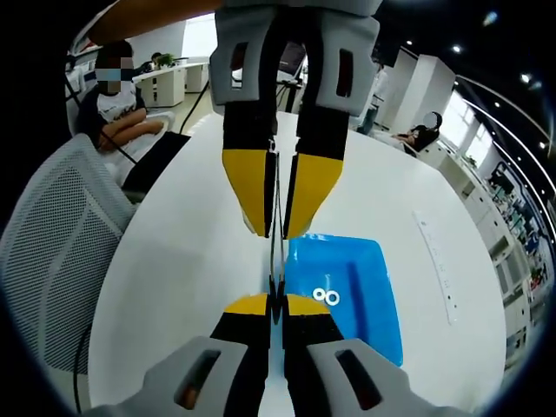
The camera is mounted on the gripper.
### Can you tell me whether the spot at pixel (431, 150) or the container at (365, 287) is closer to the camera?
the container at (365, 287)

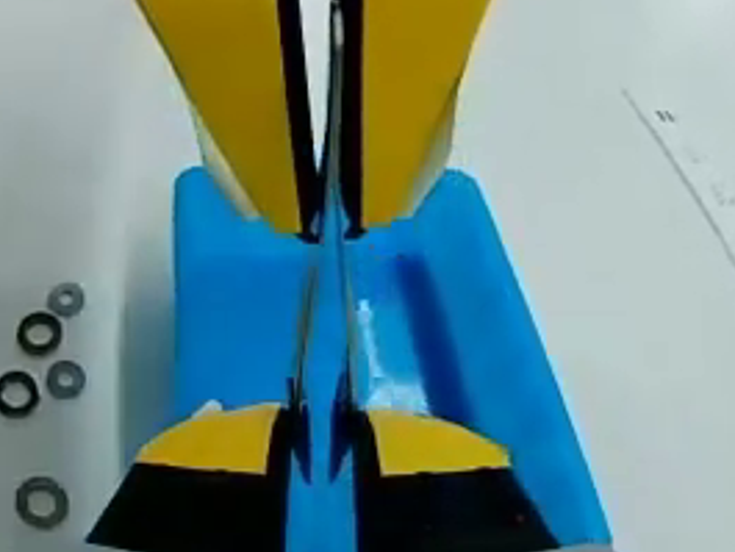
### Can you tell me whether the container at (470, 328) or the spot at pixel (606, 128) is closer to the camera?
the container at (470, 328)

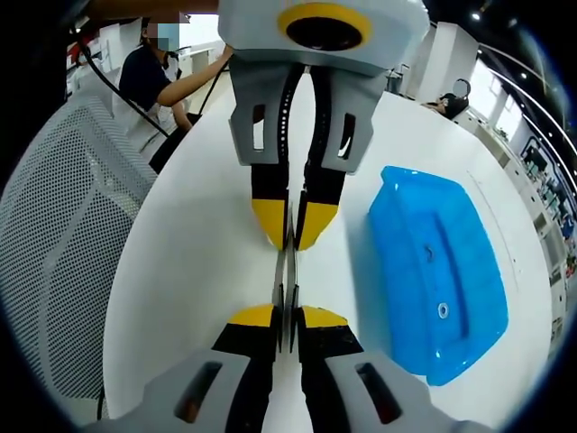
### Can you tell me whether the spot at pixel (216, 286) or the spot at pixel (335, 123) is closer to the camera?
the spot at pixel (335, 123)

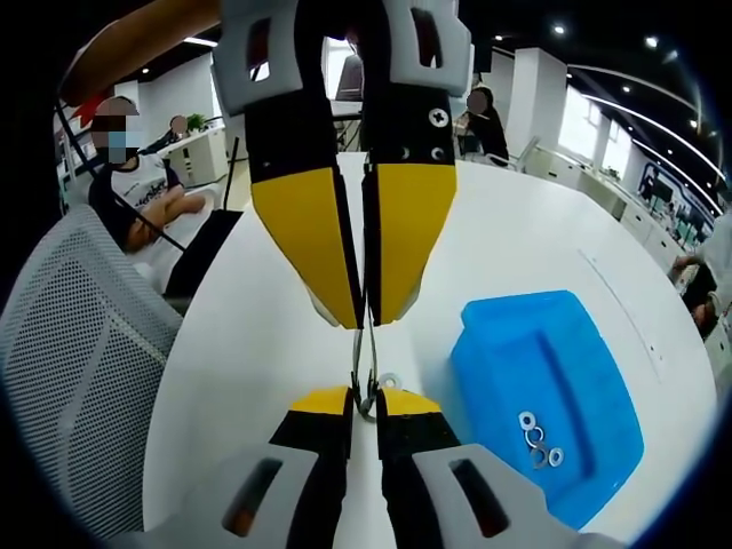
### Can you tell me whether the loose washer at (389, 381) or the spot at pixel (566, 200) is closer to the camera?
the loose washer at (389, 381)

